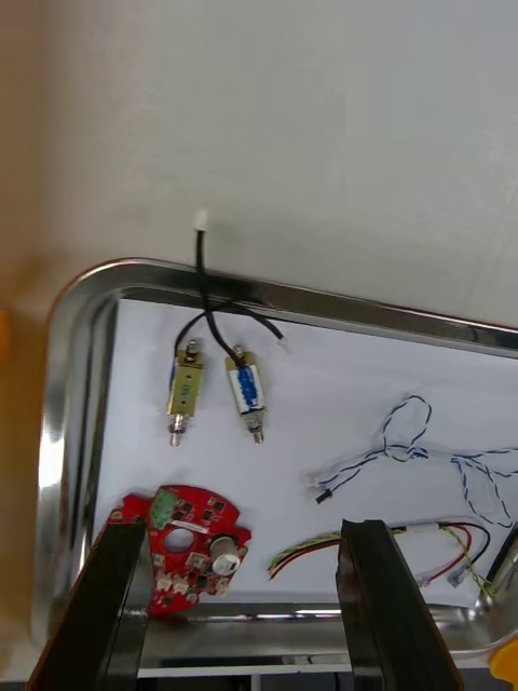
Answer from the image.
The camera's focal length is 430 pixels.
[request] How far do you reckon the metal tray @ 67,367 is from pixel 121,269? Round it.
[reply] It comes to 5 cm.
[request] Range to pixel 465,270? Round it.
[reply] The camera is 23 cm from pixel 465,270.
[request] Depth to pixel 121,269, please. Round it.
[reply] Close to 17 cm.
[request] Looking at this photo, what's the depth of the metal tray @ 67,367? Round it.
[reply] The camera is 18 cm from the metal tray @ 67,367.
